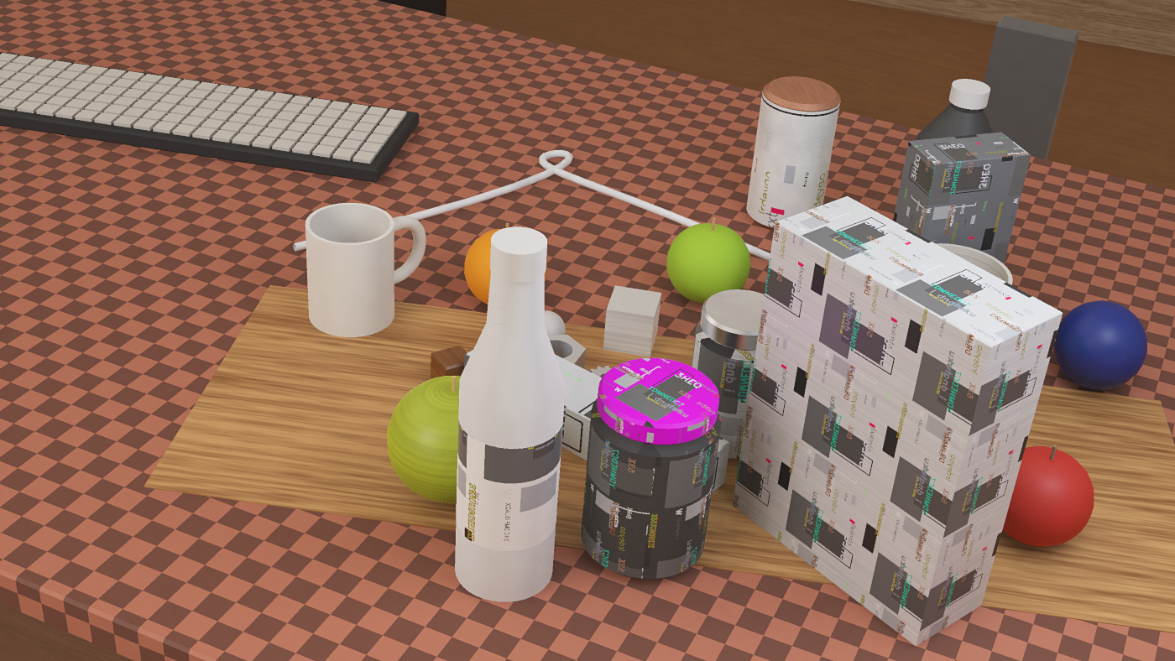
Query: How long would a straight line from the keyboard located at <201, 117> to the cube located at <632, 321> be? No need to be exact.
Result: 51 cm
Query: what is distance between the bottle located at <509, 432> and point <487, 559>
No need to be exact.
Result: 9 cm
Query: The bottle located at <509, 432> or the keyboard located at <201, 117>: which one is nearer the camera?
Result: the bottle
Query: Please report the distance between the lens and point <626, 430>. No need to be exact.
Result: 87 cm
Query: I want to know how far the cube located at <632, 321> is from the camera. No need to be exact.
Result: 112 cm
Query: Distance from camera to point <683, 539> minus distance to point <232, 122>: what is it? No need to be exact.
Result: -48 cm
